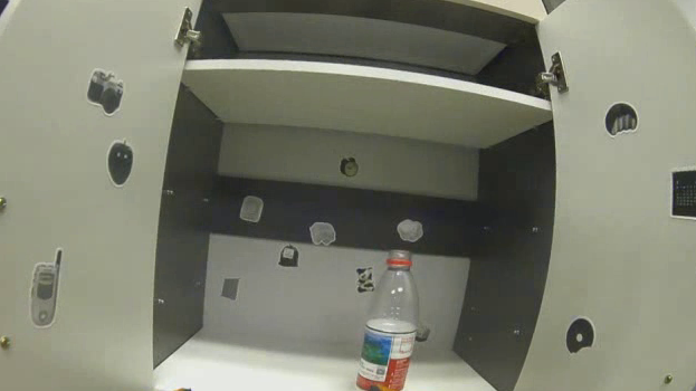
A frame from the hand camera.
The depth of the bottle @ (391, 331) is 375 millimetres.
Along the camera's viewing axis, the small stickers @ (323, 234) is 653 millimetres out.
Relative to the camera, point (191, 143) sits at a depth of 488 millimetres.
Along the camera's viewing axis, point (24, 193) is 149 millimetres out.
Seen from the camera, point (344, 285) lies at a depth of 644 millimetres.
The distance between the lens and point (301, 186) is 661 millimetres.
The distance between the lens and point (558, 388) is 293 millimetres.
